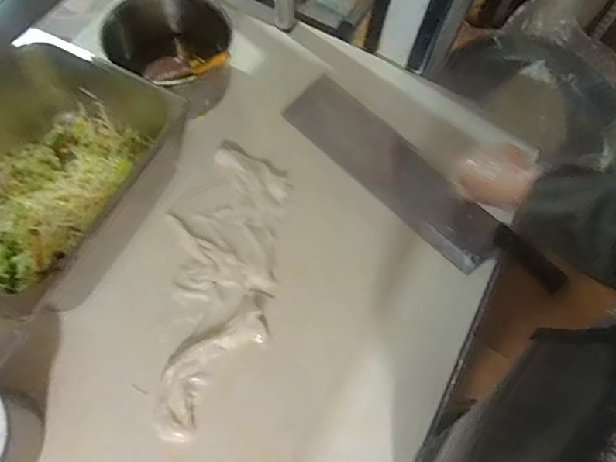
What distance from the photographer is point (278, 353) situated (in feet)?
2.088

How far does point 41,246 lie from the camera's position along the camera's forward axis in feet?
2.058

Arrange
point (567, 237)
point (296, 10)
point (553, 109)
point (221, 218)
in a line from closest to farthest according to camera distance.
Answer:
1. point (567, 237)
2. point (221, 218)
3. point (296, 10)
4. point (553, 109)

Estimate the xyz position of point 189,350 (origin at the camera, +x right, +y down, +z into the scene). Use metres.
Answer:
(-0.154, 0.156, 0.619)

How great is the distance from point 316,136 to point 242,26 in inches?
10.47

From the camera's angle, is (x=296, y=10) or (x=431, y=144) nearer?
(x=431, y=144)

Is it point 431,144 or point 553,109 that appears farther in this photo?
point 553,109

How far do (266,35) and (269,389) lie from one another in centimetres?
61.5

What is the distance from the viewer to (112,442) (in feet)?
1.905

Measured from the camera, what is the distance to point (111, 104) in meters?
0.709

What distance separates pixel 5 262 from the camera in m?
0.614

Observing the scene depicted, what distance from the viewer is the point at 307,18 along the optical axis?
0.894 meters

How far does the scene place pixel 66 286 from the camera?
2.082ft

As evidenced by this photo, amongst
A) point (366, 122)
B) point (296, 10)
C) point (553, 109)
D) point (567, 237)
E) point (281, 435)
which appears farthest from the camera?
point (553, 109)

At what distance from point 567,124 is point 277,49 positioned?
71.8cm

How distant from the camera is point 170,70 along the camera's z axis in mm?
766

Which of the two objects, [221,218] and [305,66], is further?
[305,66]

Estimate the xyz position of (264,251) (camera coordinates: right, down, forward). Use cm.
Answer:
(-6.2, 3.0, 68.4)

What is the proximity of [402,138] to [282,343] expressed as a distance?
0.386 m

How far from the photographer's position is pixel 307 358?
0.637 m

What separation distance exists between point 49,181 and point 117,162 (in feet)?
0.319

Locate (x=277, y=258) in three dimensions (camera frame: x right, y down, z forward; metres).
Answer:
(-0.043, 0.039, 0.681)

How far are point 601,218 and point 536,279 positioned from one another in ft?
0.799
